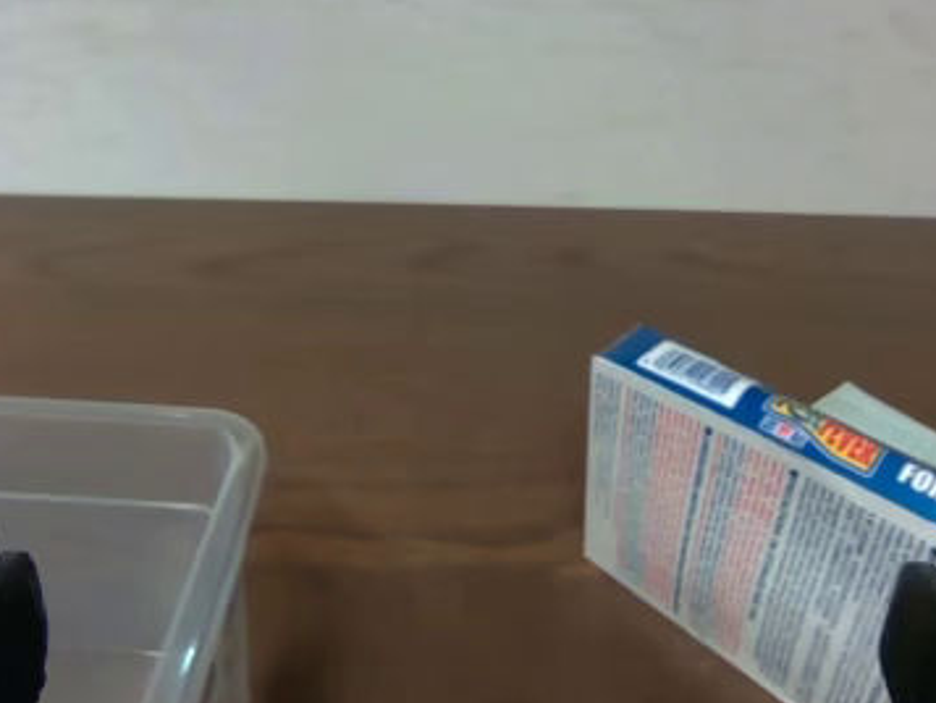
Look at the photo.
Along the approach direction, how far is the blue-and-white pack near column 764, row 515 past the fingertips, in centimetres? 13.0
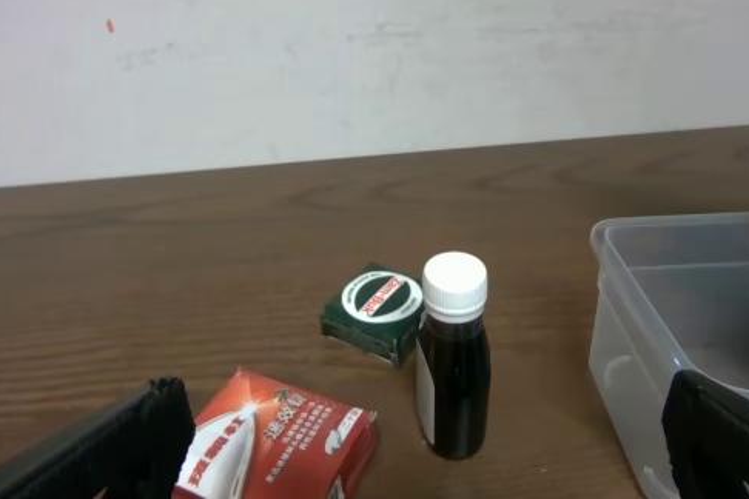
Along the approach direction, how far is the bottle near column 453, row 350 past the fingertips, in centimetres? 11.4
